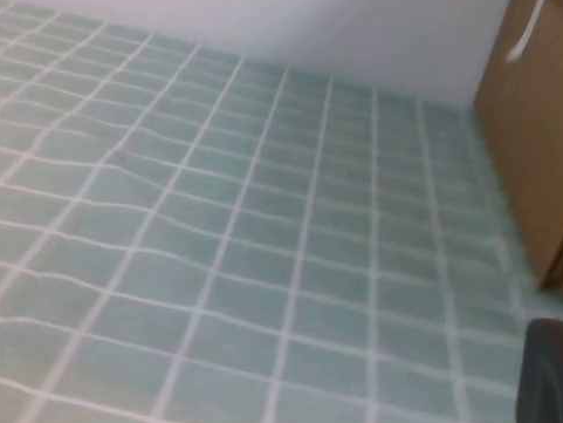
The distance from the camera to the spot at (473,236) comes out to 0.521 meters.
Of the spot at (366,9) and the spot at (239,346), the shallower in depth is the spot at (239,346).
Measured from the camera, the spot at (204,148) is 0.555 meters away.
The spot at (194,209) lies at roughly 0.473 meters from the camera.
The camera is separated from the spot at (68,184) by 0.467 meters.
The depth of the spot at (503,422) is 0.354 meters.
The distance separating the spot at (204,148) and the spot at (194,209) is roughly 0.095 meters.
